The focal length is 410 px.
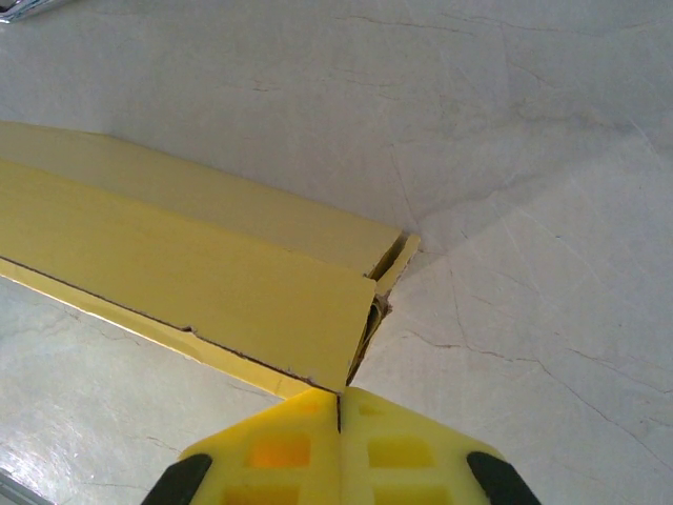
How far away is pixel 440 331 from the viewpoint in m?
0.22

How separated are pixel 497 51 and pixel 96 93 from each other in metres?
0.23

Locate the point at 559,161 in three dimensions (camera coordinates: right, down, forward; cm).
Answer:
(11.1, -4.5, 19.9)

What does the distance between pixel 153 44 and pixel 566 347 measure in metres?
0.29

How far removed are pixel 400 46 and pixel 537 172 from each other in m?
0.09

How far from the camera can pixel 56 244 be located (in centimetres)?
10.4

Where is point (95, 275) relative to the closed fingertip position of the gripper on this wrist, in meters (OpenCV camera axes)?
(-0.058, -0.030, 0.005)

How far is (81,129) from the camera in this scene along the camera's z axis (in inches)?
10.33

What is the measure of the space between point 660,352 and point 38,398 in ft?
1.29

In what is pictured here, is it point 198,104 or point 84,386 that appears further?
point 84,386

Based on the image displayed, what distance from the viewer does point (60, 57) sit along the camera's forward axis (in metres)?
0.26

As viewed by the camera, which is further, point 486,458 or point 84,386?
point 84,386

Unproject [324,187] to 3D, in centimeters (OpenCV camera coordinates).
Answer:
(-0.4, -3.7, 22.9)

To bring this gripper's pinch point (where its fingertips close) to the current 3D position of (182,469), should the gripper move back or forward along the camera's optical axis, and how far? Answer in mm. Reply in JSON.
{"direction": "back", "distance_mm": 32}

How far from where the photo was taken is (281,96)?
22.9 centimetres

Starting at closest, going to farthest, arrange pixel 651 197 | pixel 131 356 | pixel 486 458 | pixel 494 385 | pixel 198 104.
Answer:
1. pixel 486 458
2. pixel 651 197
3. pixel 494 385
4. pixel 198 104
5. pixel 131 356

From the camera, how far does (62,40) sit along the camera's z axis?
0.26m

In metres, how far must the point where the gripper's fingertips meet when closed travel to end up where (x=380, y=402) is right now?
0.01

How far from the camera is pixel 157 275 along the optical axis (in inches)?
4.05

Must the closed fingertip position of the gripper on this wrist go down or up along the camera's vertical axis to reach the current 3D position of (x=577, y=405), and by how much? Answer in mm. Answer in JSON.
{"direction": "down", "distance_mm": 43}

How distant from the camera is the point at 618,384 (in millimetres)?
206

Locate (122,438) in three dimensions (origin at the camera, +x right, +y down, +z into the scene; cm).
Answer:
(-14.6, 12.9, 28.6)

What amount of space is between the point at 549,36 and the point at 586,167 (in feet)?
0.21

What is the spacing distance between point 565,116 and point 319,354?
18.0 centimetres

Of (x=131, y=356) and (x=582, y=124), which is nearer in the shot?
(x=582, y=124)

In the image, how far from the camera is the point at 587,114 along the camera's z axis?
19.4 cm

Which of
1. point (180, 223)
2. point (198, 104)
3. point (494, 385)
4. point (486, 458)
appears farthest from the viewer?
point (198, 104)
